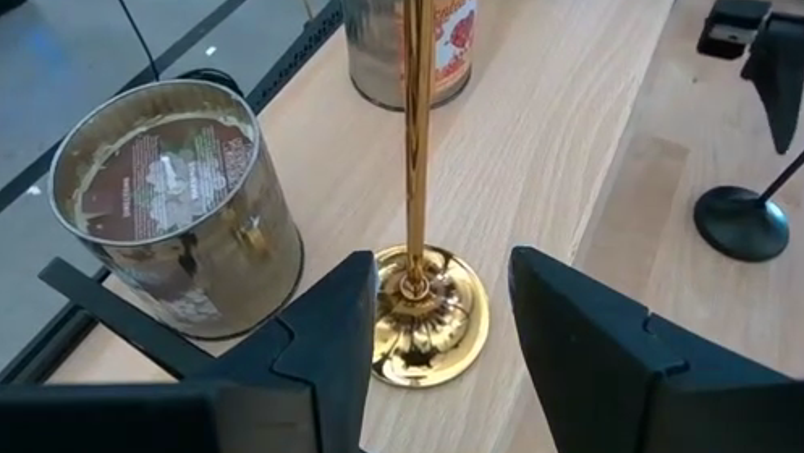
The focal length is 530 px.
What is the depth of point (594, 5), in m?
0.363
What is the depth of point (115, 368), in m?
0.364
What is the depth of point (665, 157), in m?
0.467
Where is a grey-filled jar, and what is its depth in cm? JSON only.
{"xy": [175, 209], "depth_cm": 19.5}
